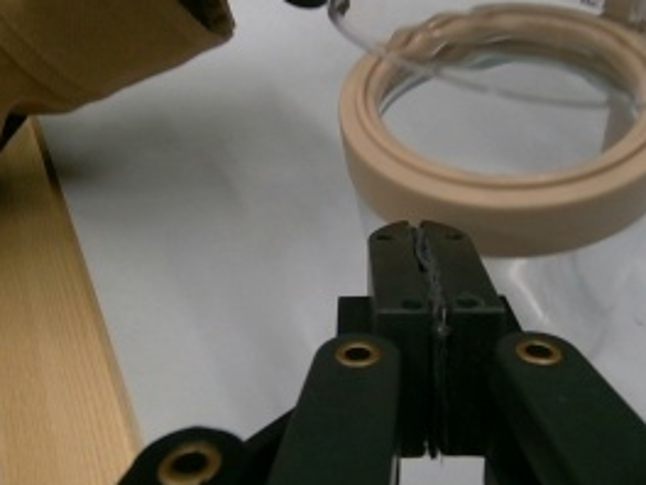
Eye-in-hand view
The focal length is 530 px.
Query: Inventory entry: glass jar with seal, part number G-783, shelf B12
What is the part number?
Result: G-783
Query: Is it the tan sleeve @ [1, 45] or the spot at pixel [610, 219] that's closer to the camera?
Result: The spot at pixel [610, 219]
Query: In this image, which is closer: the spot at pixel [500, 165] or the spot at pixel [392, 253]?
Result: The spot at pixel [392, 253]
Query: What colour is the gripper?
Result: The gripper is black.
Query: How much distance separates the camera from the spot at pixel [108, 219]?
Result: 25.5 centimetres
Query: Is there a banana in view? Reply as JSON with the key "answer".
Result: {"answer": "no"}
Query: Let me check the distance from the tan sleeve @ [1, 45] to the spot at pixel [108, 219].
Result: 8.2 centimetres
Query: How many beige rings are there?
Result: There is one beige ring.
